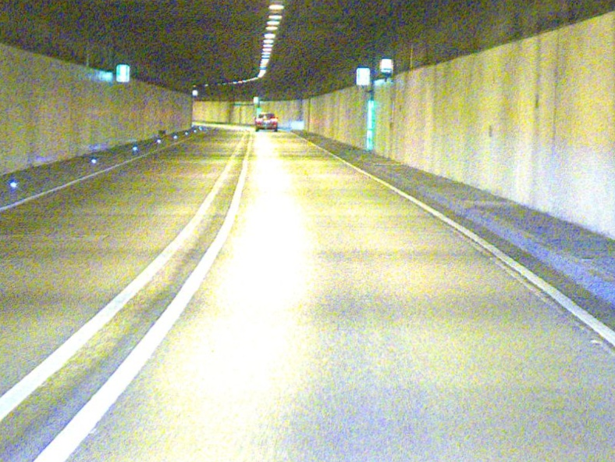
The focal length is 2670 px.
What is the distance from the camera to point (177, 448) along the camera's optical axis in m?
12.2

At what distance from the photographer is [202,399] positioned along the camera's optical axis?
14.3 metres

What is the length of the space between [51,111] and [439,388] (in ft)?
158

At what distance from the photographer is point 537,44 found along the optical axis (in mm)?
44394

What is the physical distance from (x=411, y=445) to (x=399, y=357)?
443 cm

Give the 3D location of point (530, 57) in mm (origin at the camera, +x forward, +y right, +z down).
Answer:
(45519, 3805, -2934)

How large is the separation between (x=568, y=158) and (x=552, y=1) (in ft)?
12.9

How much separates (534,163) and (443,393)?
2904cm

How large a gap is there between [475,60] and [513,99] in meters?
10.5

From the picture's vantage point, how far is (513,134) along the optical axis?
158 ft

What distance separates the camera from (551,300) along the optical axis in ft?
71.5

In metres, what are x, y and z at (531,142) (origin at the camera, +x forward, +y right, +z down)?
(44.58, 3.74, -1.47)

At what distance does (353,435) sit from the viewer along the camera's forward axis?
12736mm

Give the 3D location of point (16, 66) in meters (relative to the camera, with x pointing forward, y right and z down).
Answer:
(53.82, -5.81, -3.26)

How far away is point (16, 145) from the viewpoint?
5439 cm

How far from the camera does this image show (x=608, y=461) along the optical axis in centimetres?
1178

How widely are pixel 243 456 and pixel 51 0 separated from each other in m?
50.0

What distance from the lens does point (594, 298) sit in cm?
2213
